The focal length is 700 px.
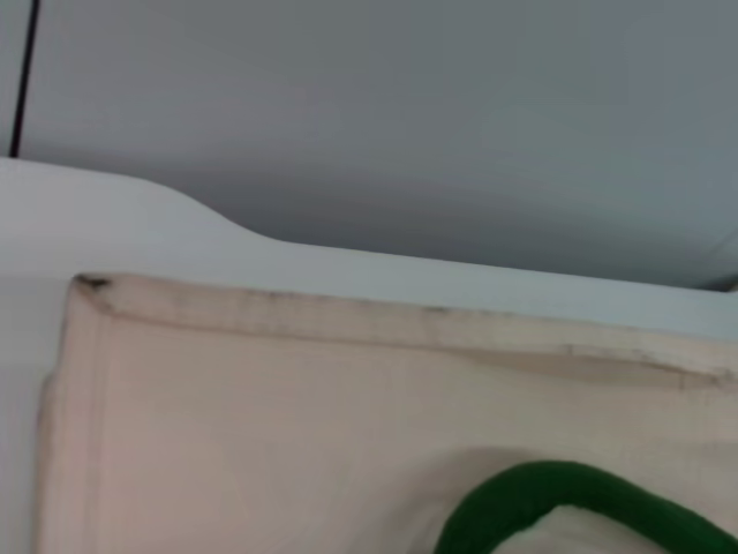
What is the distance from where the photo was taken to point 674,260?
40.1 centimetres

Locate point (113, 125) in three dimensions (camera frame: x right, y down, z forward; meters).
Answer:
(-0.101, -0.063, 0.289)

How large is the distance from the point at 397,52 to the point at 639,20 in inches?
3.83

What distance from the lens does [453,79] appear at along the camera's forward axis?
0.962ft

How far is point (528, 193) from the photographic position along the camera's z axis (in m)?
0.35

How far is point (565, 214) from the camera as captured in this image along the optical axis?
36.4 centimetres

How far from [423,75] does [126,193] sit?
13.0cm

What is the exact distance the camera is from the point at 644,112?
0.32 metres

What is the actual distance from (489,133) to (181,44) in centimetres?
13.7

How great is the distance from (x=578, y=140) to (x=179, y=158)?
18.0 centimetres

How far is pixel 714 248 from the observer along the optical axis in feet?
1.29

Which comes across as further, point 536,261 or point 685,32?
point 536,261

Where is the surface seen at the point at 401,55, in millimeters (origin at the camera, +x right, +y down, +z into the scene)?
(16, -90, 282)

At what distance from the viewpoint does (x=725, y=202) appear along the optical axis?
364 millimetres

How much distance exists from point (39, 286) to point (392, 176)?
16.2 centimetres

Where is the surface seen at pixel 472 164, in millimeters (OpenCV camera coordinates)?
(52, -55, 332)

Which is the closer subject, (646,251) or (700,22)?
(700,22)

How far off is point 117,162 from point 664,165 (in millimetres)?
253

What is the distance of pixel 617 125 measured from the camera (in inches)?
12.59

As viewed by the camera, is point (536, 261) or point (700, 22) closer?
point (700, 22)

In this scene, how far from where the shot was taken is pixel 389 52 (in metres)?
0.28
